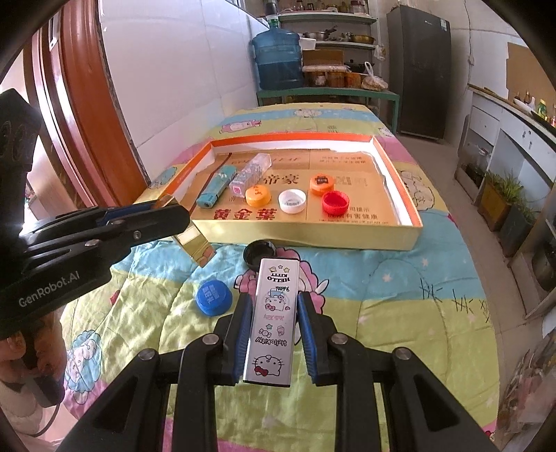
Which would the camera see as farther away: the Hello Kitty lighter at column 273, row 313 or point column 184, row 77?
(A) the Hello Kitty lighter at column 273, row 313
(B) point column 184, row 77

B

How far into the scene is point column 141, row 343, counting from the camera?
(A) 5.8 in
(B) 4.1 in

A

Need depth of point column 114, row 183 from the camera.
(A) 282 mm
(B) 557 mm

A

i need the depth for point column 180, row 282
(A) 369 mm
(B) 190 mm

B

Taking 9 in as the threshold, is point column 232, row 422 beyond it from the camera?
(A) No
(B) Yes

A

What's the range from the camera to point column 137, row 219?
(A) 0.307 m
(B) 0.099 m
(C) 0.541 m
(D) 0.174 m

B

